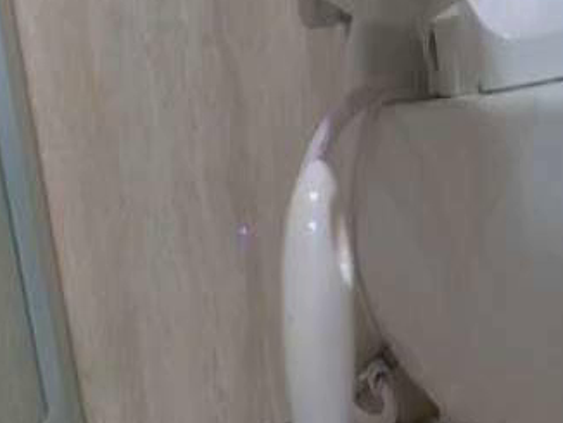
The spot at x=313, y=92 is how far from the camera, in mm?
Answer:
Roughly 724 mm from the viewpoint.
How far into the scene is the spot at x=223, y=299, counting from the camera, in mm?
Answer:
Around 720 mm.
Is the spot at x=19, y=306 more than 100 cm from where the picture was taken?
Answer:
No.
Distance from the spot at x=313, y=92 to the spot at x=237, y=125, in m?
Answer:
I get 0.100 m.
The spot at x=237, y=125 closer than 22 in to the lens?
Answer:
No.
